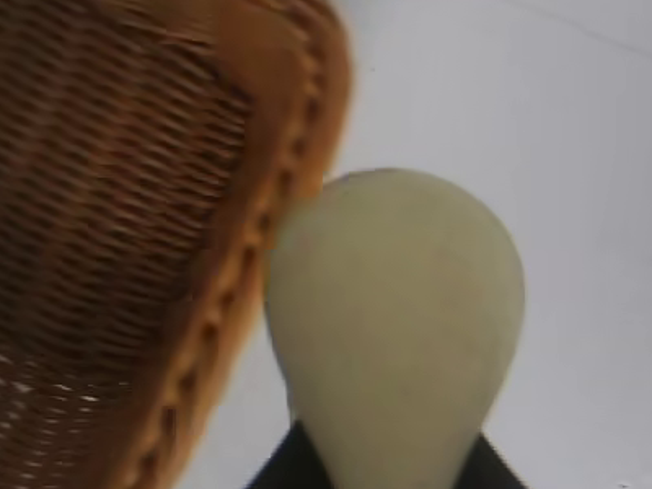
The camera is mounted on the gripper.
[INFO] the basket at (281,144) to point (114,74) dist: 10 cm
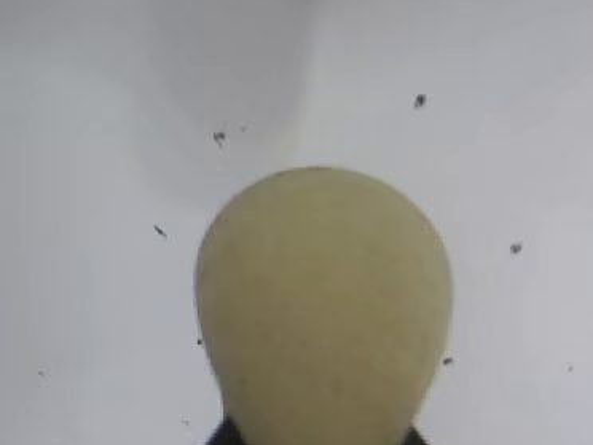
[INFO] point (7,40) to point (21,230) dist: 5 cm
